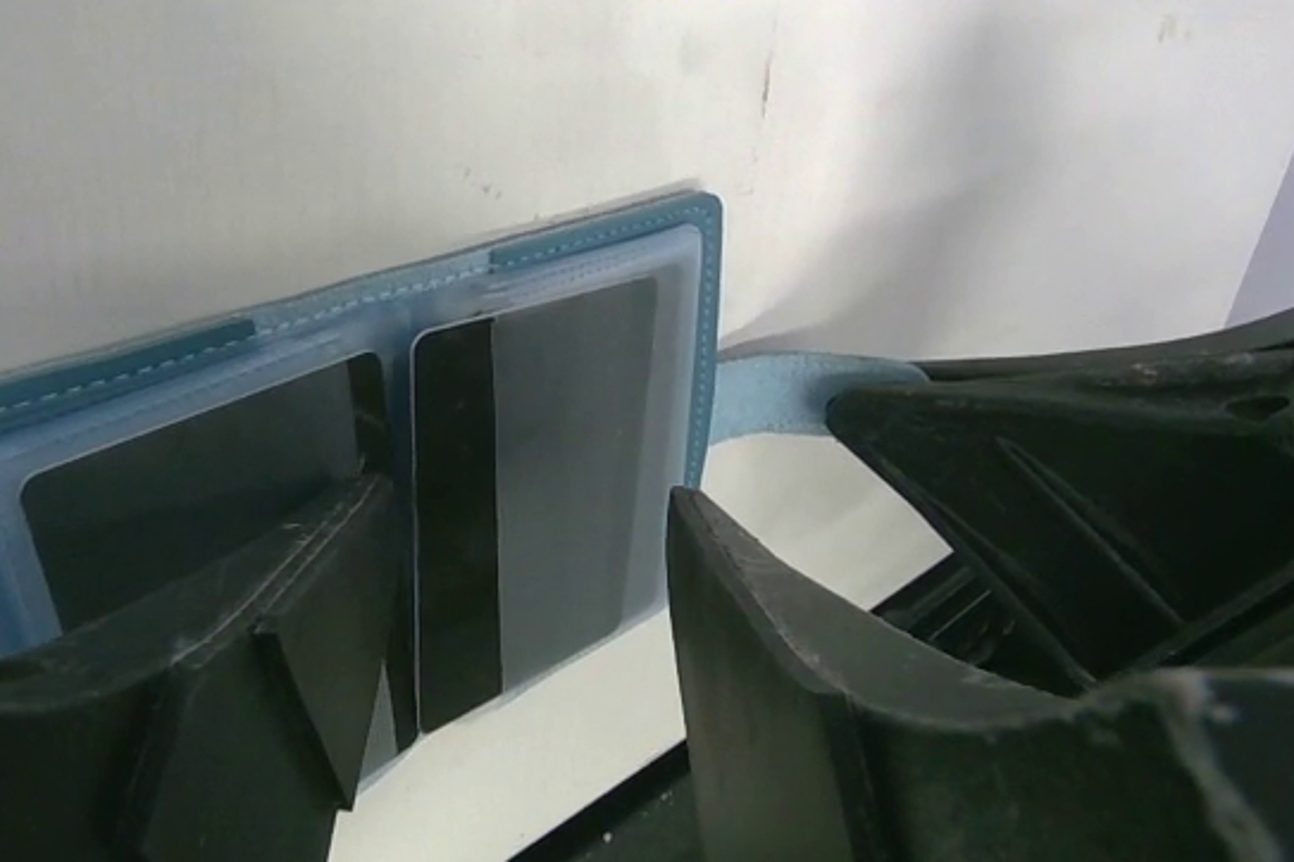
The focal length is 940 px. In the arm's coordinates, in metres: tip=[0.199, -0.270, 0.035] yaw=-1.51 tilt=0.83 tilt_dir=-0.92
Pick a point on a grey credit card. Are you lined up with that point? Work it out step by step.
Grey credit card: at (558, 458)
Where the gripper would land if lowered straight down: (456, 450)
Offset right in the image ≈ 0.023 m
Offset up in the image ≈ -0.011 m
Image right, in the arm's axes = (cos(yaw), sin(yaw)) = (cos(-1.51), sin(-1.51)) = (0.061, -0.998)
Image up, in the arm's axes = (-sin(yaw), cos(yaw)) = (0.998, 0.061)
Move = offset right × image right + offset up × image up = 0.023 × (0.061, -0.998) + (-0.011) × (0.998, 0.061) = (-0.010, -0.024) m
New position = tip + move = (0.199, -0.270) + (-0.010, -0.024) = (0.189, -0.294) m
Distance to move = √((-0.010)² + (-0.024)²) = 0.026 m
Lined up (within 0.02 m)? 0.026 ≥ 0.02, so no
